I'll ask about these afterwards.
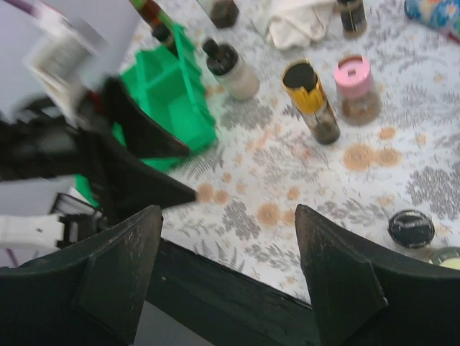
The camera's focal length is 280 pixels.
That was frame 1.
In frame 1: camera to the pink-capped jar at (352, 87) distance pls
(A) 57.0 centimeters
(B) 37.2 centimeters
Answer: (B)
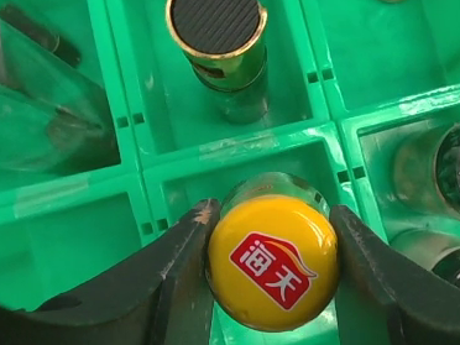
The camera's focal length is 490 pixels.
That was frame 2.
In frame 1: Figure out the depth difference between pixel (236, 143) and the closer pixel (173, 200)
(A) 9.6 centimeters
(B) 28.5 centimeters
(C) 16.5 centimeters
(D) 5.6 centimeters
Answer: (B)
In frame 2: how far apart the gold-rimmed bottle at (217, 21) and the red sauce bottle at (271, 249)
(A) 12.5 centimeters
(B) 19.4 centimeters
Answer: (A)
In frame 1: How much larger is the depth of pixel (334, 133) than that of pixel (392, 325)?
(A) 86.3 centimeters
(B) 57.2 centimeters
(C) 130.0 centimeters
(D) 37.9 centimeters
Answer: (D)
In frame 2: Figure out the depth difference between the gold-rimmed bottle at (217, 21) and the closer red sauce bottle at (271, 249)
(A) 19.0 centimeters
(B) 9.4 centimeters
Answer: (B)
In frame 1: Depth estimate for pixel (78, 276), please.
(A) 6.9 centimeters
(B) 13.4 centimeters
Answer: (A)
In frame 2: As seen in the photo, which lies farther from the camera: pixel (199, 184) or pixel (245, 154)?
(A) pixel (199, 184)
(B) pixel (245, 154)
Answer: (A)
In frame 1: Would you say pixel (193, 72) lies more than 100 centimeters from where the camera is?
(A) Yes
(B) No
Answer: (B)
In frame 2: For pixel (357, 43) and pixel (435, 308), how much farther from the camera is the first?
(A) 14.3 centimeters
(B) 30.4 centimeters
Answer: (B)
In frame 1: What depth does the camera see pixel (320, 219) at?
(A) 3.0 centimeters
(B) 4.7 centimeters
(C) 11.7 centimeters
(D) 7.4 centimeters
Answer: (C)
